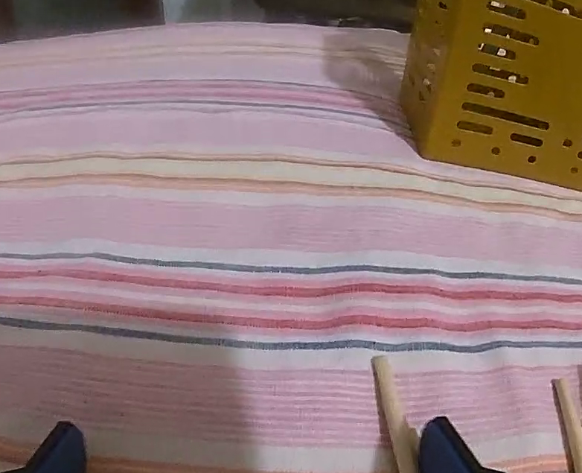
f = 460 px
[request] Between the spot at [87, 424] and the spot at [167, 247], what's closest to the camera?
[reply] The spot at [87, 424].
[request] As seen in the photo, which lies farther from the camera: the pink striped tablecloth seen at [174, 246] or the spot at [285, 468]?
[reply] The pink striped tablecloth seen at [174, 246].
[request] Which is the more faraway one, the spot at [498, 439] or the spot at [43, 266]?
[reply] The spot at [43, 266].
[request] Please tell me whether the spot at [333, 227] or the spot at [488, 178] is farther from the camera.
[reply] The spot at [488, 178].
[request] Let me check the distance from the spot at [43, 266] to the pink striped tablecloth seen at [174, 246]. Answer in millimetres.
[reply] 49 mm.
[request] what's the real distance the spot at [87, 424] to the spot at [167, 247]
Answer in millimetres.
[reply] 70 mm.
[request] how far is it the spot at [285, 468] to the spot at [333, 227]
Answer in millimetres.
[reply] 94 mm.
